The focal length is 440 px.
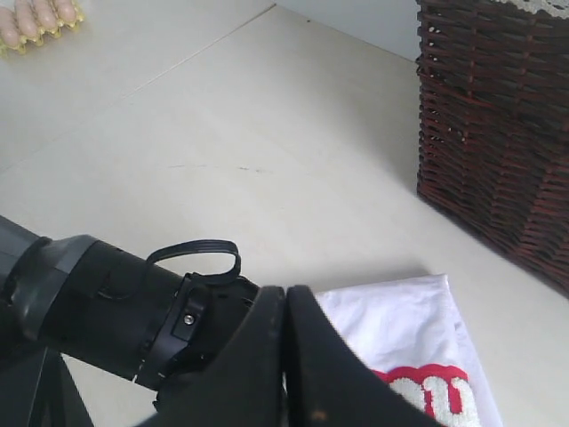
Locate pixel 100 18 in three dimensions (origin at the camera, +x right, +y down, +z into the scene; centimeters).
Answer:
(-45.3, -44.2, 110.1)

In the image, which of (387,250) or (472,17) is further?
(387,250)

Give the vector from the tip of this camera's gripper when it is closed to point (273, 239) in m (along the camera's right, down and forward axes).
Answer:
(-0.013, 0.028, 0.470)

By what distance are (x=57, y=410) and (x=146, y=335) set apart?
34.2 centimetres

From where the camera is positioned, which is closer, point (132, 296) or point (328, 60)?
point (132, 296)

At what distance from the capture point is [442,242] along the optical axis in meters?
0.541

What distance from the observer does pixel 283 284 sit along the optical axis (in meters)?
0.546

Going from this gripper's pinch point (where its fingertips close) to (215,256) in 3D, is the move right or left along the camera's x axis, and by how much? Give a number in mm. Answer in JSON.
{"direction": "left", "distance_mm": 90}

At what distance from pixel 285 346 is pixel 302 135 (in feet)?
2.031

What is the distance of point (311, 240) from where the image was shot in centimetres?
57.8

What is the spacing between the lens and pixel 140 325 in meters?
0.265

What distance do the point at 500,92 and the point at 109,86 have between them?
763 mm

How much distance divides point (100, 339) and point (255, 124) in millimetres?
525

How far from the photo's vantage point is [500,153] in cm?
41.6

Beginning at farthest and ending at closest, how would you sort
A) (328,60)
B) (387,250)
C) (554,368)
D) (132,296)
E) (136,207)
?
1. (328,60)
2. (136,207)
3. (387,250)
4. (554,368)
5. (132,296)

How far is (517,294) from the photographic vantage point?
0.486m

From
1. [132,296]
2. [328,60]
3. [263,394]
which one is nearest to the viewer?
[263,394]

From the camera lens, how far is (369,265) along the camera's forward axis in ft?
1.772

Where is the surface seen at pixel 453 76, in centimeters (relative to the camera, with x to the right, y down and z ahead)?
(15.7, -10.9, 40.6)

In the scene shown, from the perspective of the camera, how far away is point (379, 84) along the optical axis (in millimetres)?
748

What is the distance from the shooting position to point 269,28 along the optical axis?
926 millimetres

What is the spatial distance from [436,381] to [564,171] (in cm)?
23.3

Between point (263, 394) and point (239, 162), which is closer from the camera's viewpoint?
point (263, 394)

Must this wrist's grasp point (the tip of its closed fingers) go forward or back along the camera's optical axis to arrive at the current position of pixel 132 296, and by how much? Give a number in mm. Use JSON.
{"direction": "forward", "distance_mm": 150}

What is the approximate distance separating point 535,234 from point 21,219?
717 millimetres

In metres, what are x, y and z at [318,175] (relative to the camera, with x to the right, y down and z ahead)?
(0.053, -0.030, 0.646)

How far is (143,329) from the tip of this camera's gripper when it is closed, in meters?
0.173
